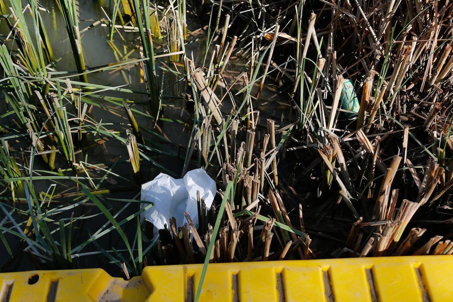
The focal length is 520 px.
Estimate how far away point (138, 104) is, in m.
2.003
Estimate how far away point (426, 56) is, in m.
1.888
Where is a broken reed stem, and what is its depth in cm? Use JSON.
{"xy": [268, 60], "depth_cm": 187.6}
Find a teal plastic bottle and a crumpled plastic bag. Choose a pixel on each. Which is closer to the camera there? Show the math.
Teal plastic bottle: pixel (349, 99), depth ≈ 186.5 cm
Crumpled plastic bag: pixel (176, 197), depth ≈ 161.3 cm
Comparison: 161.3 < 186.5
Answer: crumpled plastic bag
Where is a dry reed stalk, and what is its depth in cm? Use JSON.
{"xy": [304, 51], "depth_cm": 176.3}
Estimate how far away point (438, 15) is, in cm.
178.8
